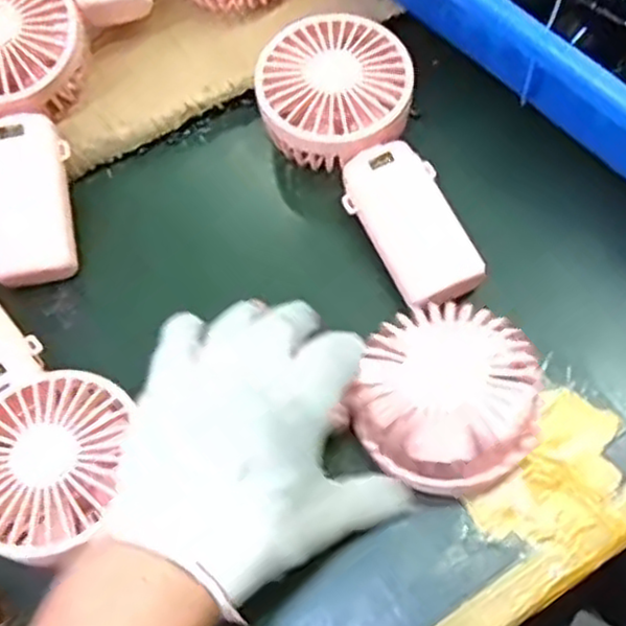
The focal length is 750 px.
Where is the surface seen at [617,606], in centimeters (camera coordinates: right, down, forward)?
(37.0, 35.7, 87.9)

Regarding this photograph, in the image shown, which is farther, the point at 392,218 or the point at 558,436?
the point at 392,218

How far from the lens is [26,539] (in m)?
0.318

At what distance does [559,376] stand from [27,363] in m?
0.269

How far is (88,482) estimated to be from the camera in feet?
1.075

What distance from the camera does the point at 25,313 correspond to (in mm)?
425

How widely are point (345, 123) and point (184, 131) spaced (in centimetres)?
11.2

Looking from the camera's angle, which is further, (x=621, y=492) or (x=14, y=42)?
(x=14, y=42)

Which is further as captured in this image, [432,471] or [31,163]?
[31,163]

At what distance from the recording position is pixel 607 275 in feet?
1.317

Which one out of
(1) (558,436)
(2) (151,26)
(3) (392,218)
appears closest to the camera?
(1) (558,436)

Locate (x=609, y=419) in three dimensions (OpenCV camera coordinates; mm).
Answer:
(148, 53, 366)

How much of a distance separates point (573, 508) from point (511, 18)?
0.822 feet

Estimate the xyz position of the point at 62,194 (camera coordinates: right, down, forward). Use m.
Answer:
(-0.139, -0.065, 0.423)

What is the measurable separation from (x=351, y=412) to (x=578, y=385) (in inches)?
4.74

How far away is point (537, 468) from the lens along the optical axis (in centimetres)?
35.5

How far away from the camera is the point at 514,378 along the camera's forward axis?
329 mm

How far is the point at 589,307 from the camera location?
0.394 meters

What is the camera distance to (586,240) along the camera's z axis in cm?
41.3

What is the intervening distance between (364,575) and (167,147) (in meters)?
0.282

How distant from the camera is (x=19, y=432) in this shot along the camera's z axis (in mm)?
344

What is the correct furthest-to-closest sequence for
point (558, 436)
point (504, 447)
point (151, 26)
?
1. point (151, 26)
2. point (558, 436)
3. point (504, 447)
